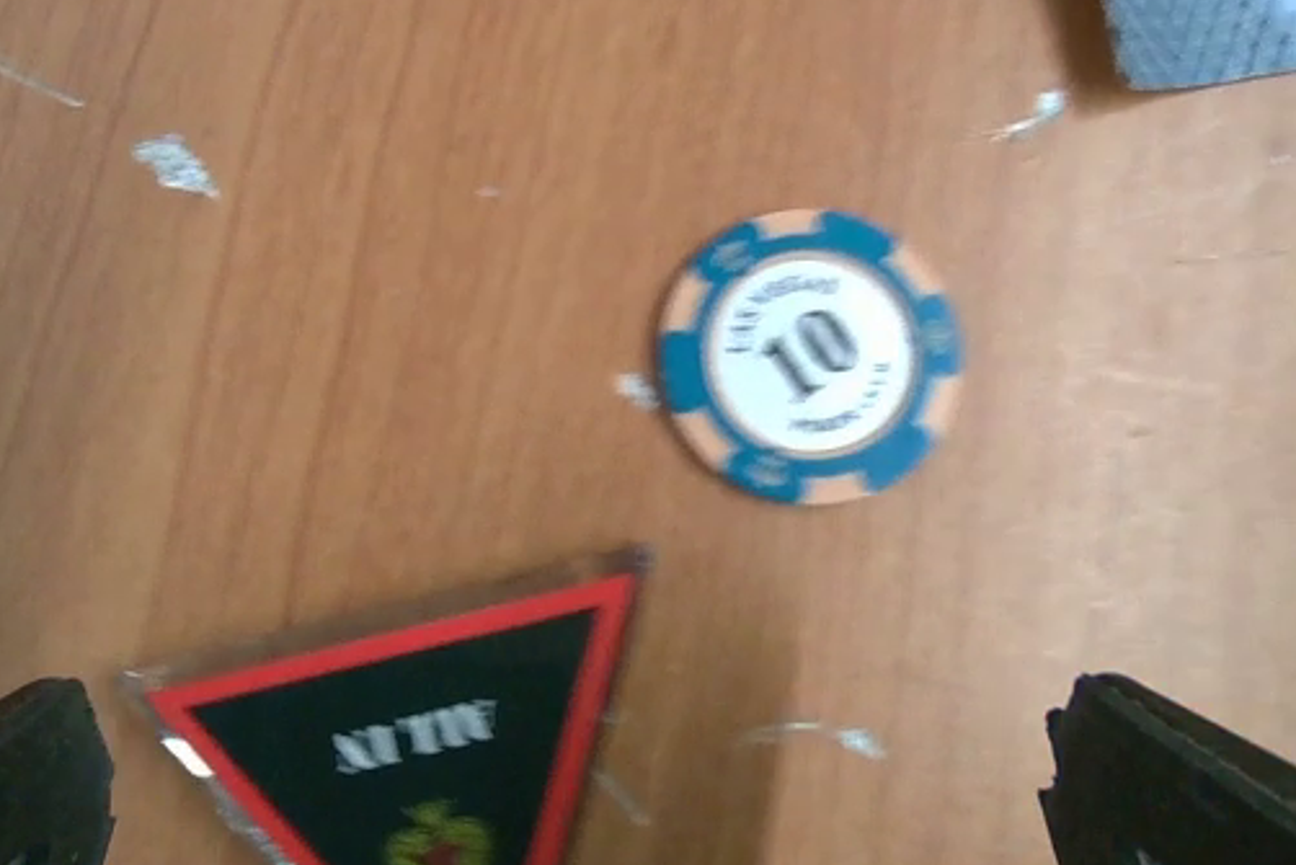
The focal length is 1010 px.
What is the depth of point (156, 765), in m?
0.130
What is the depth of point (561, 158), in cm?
14.0
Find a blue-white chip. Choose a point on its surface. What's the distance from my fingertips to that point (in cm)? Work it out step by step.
Where the fingertips would meet: at (573, 744), depth: about 9.5 cm
Blue-white chip: at (811, 352), depth: about 13.5 cm
Forward = object depth - fingertip depth = 13.5 - 9.5 = 4.0 cm
Right of the fingertips: about 3.2 cm
Down from the fingertips: about -3.8 cm
Distance = sqrt(forward^2 + right^2 + down^2) = sqrt(4.0^2 + 3.2^2 + (-3.8)^2) = 6.4 cm
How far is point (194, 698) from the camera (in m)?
0.122
